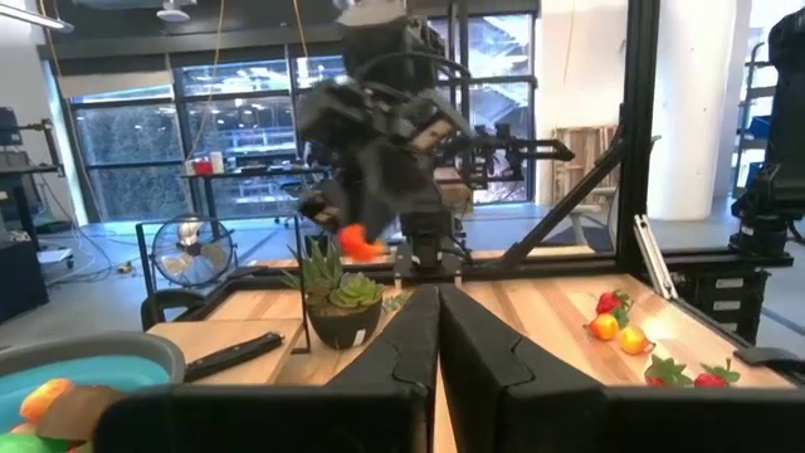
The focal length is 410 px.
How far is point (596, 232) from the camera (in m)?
2.195
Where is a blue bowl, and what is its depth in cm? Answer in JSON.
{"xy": [127, 363], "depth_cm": 31.0}
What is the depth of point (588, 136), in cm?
404.7
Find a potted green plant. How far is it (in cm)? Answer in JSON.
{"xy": [342, 295], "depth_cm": 52.6}
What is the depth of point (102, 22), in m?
4.175
